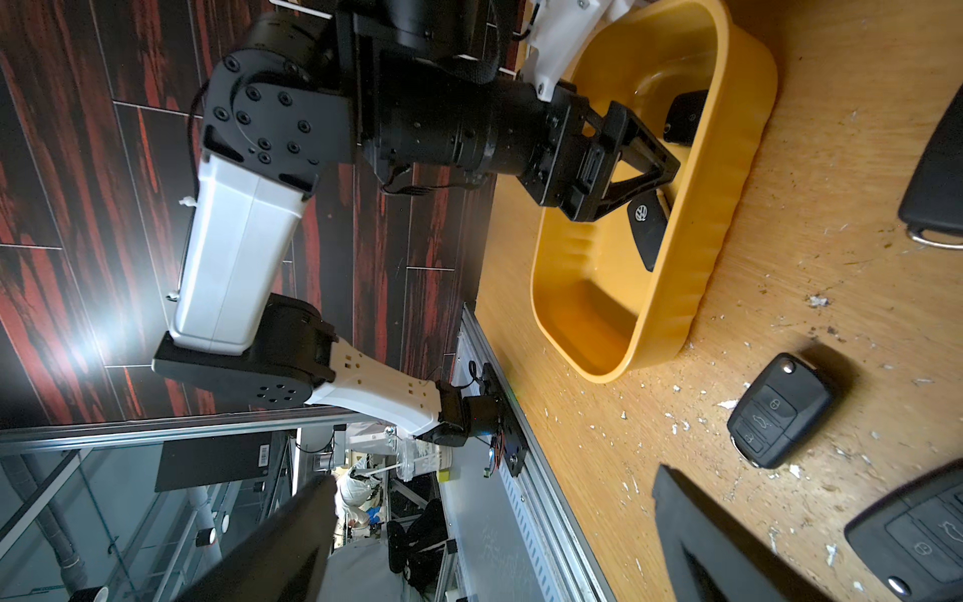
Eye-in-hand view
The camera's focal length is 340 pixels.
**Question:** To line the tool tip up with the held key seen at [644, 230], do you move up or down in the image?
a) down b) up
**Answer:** b

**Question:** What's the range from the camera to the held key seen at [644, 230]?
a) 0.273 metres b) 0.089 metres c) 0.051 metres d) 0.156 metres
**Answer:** a

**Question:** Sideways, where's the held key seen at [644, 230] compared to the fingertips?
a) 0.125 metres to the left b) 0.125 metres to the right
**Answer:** b

